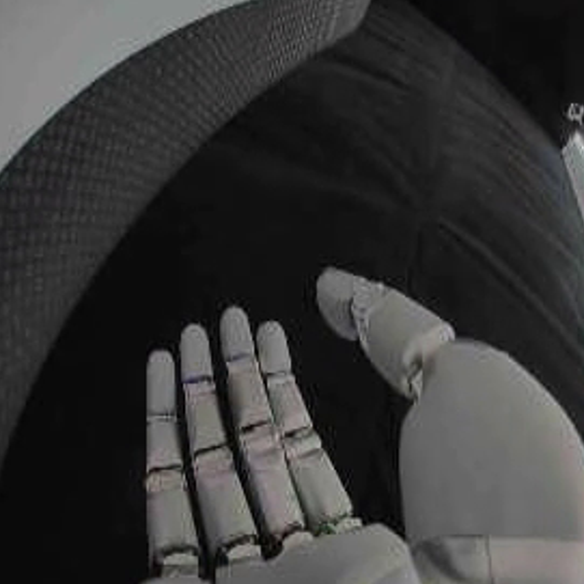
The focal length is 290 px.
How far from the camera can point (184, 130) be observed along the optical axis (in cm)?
27.0

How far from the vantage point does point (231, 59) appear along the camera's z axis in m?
0.279

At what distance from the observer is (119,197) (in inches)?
8.71

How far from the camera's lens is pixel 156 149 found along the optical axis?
24.3 cm

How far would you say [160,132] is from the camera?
237mm

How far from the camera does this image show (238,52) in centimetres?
28.2

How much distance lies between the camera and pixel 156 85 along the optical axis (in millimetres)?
202

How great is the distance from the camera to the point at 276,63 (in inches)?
15.18

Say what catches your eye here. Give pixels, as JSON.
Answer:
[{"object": "board", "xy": [67, 39]}]
